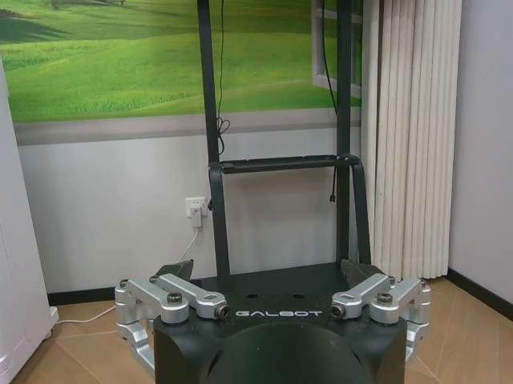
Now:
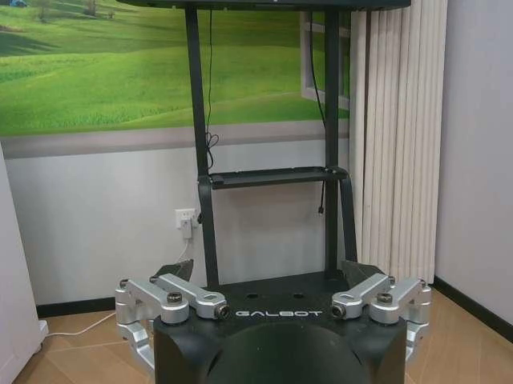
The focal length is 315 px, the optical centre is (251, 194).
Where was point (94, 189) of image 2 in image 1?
[104, 176]
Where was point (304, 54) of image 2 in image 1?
[315, 41]
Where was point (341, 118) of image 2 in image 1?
[353, 105]
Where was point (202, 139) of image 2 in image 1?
[213, 125]
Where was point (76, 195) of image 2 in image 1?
[87, 183]
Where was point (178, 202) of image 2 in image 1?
[188, 190]
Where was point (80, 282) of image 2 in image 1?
[90, 271]
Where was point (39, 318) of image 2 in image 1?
[50, 305]
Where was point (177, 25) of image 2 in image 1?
[188, 11]
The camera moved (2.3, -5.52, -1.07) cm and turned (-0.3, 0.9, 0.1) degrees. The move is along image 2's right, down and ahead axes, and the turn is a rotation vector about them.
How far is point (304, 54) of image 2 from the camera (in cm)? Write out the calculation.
Match in image 1: (315, 41)
Lens distortion: small
Corrected for the turn = (315, 41) rotated by (0.3, -0.9, -0.1) degrees = (310, 39)
Shift in y = 39 - 54 = -15 px
Pixels from centre = 39 - 194 = -155 px
Depth = (focal length * move down - pixels from centre * move ahead) / shift = (315 * (-5.52) - (-155) * (-1.07)) / (-15) = (-1738.8 - 165.85) / (-15) = -1904.65 / (-15) = 127.0 cm
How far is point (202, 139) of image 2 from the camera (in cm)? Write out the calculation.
Match in image 1: (213, 125)
Lens distortion: small
Corrected for the turn = (213, 125) rotated by (0.3, -0.9, -0.1) degrees = (208, 123)
Shift in y = 123 - 139 = -16 px
Pixels from centre = 123 - 194 = -71 px
Depth = (focal length * move down - pixels from centre * move ahead) / shift = (315 * (-5.52) - (-71) * (-1.07)) / (-16) = (-1738.8 - 75.97) / (-16) = -1814.77 / (-16) = 113.4 cm
